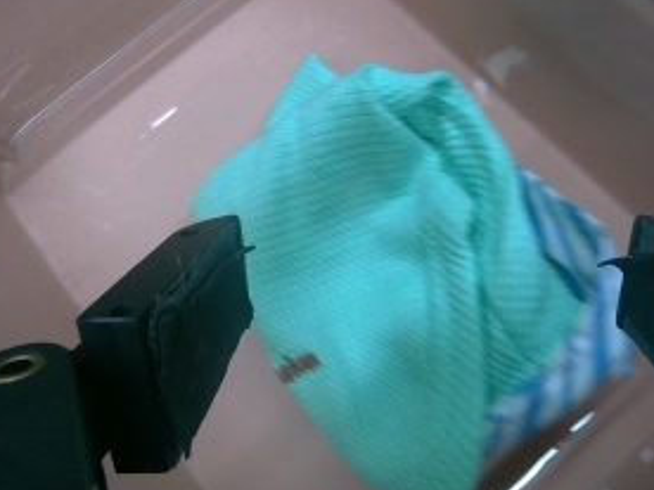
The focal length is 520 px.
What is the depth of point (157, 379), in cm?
7.1
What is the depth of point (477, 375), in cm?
13.4
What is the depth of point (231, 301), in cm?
9.6
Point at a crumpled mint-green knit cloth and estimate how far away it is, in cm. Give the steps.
Position in the image: (394, 278)
Endpoints: (280, 373), (521, 188)
Apparent size = √((521 - 280)² + (373 - 188)²) = 304 px
Physical size ≈ 8.5 cm
Depth = focal length × physical size / apparent size = 520 × 8.5 / 304 = 14.5 cm
